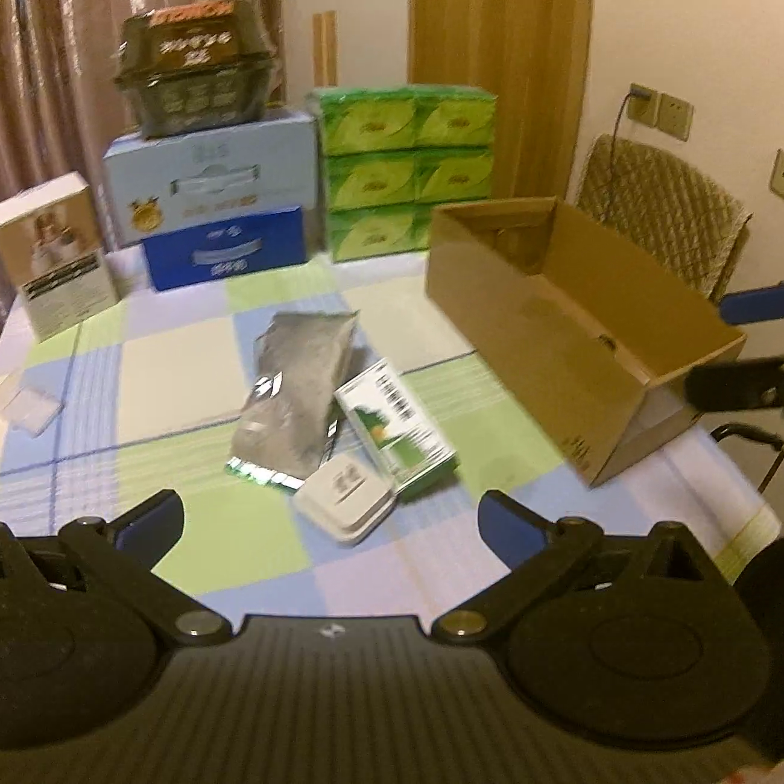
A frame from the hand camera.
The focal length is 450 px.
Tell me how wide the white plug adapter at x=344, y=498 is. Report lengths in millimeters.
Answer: ~66 millimeters
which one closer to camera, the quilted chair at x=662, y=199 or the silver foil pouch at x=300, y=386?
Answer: The silver foil pouch
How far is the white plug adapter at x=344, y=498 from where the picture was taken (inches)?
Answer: ~13.3 inches
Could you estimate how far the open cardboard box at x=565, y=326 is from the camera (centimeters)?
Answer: ~34.6 centimeters
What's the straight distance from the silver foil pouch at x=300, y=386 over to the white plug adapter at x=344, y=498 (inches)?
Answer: ~4.1 inches
